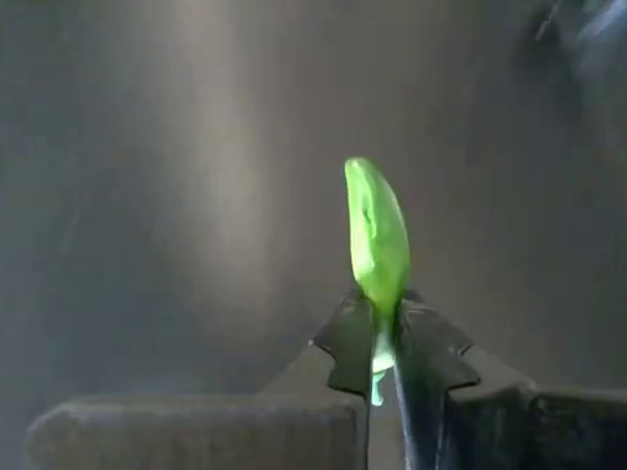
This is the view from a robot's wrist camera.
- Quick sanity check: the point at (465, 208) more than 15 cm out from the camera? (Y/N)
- Y
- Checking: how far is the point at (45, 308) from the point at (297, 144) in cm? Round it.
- about 13 cm
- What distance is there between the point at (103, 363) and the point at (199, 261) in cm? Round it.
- about 6 cm
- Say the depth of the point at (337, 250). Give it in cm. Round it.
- about 20 cm
